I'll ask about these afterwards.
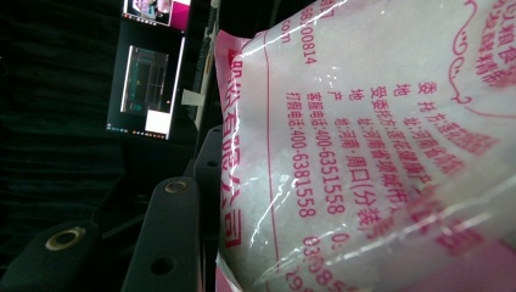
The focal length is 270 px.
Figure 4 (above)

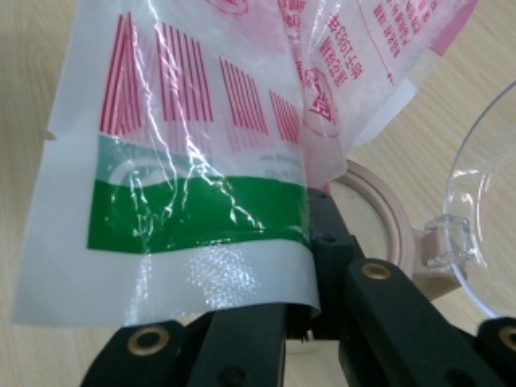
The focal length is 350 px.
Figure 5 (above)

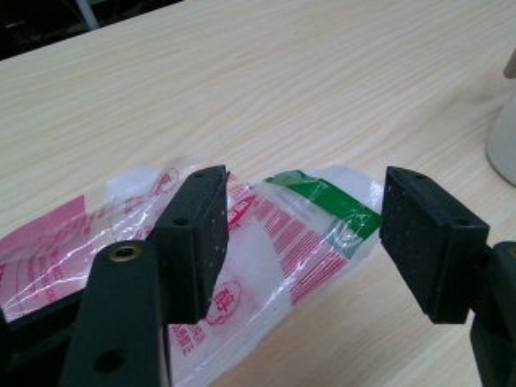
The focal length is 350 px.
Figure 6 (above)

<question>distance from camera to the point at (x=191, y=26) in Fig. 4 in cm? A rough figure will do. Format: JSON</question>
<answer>{"estimate_cm": 167}</answer>
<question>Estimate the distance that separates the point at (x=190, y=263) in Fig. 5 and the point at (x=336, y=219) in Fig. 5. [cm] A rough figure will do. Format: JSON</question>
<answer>{"estimate_cm": 4}</answer>
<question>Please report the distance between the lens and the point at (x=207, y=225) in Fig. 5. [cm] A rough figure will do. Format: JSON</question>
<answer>{"estimate_cm": 7}</answer>
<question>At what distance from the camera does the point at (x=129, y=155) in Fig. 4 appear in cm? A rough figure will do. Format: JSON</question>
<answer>{"estimate_cm": 175}</answer>
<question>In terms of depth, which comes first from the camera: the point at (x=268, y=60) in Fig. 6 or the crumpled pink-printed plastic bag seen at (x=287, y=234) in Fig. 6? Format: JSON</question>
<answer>{"estimate": "crumpled pink-printed plastic bag seen at (x=287, y=234) in Fig. 6"}</answer>
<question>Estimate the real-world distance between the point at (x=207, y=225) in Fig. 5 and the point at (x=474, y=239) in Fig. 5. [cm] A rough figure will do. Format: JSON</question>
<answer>{"estimate_cm": 10}</answer>
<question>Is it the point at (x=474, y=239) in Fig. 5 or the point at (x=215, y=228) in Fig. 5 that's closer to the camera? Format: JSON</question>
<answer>{"estimate": "point at (x=215, y=228) in Fig. 5"}</answer>
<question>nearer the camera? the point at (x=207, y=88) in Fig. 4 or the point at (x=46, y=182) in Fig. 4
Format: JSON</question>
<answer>{"estimate": "point at (x=207, y=88) in Fig. 4"}</answer>
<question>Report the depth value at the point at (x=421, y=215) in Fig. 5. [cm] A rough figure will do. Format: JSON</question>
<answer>{"estimate_cm": 25}</answer>
